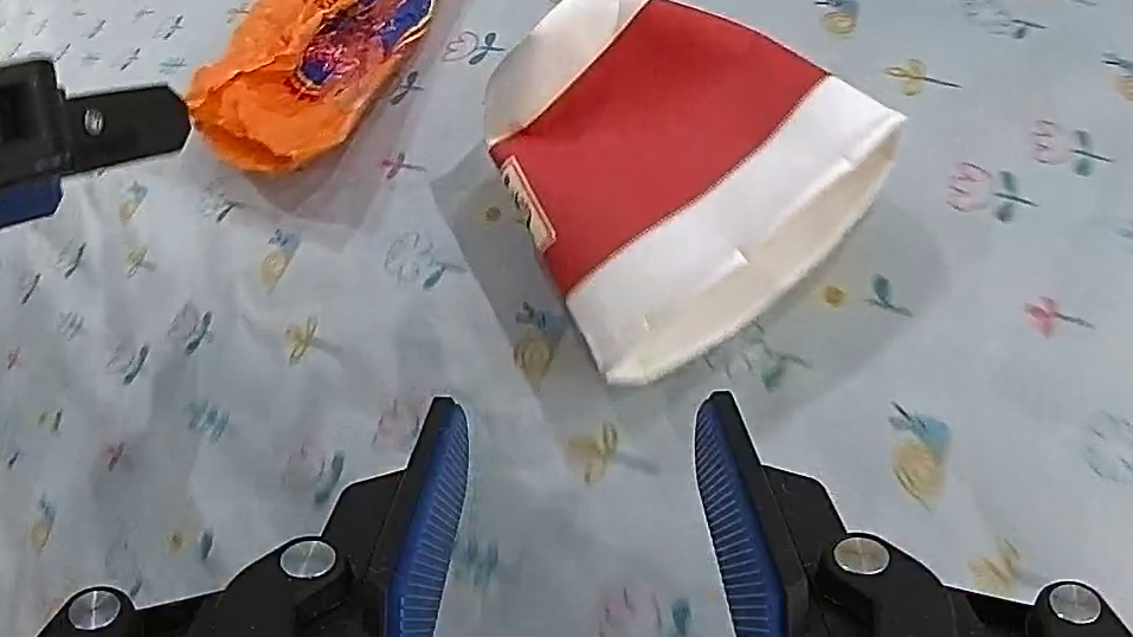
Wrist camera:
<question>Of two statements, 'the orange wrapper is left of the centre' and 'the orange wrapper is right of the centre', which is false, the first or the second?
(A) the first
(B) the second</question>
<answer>B</answer>
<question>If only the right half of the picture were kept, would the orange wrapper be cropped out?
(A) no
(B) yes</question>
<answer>B</answer>
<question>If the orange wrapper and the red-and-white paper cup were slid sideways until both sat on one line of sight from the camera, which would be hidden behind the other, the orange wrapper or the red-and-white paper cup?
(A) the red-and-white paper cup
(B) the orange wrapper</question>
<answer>B</answer>
